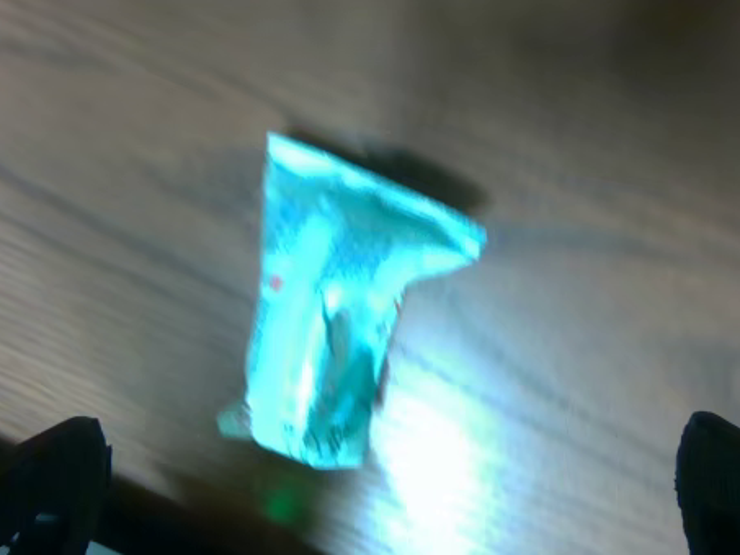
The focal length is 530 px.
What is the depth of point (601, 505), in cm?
21.5
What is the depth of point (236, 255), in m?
0.227
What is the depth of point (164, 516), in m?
0.263
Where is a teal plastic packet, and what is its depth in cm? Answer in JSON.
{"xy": [363, 237], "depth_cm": 17.7}
